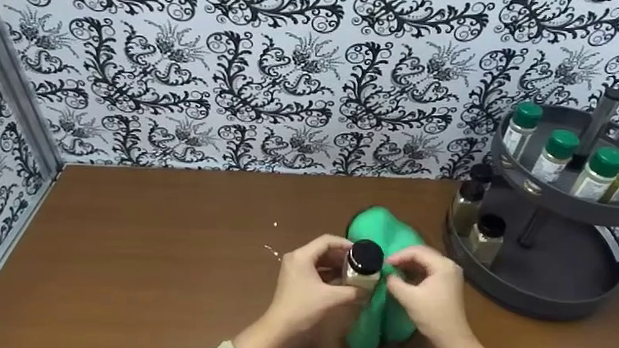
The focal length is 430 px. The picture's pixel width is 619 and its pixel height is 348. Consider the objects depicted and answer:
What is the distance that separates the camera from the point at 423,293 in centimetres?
49.9

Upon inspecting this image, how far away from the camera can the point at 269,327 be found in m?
0.49

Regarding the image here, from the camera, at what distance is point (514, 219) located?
79.9 cm

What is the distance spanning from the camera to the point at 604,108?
1.989ft

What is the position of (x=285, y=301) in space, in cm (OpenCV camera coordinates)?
(-2.8, 15.1, 50.5)

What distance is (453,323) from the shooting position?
49.0 cm

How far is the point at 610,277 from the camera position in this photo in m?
0.72

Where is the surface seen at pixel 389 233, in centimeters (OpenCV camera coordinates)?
(11.1, 8.2, 58.7)

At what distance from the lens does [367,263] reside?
51.5 centimetres

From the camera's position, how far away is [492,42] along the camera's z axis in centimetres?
73.1

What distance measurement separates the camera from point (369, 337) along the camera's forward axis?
58.0cm
